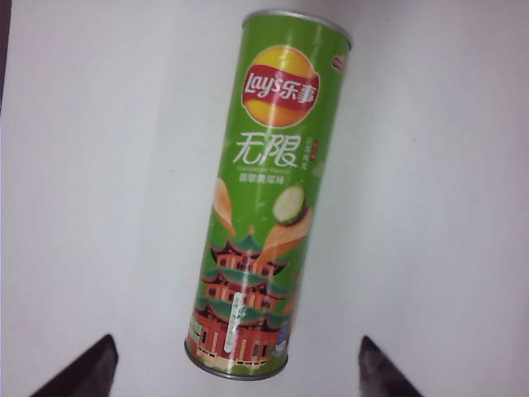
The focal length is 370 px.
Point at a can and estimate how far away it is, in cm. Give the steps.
Pixel: (269, 189)
Edge pixels: (215, 186), (315, 204)
Span in the image = sqrt((315 - 215)^2 + (204 - 186)^2) = 102 px
Actual span: about 6.1 cm
Distance = focal length * actual span / span in the image = 370 * 6.1 / 102 = 22.1 cm
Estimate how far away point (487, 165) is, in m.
0.256
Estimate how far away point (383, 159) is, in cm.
26.6
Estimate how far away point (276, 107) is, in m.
0.207
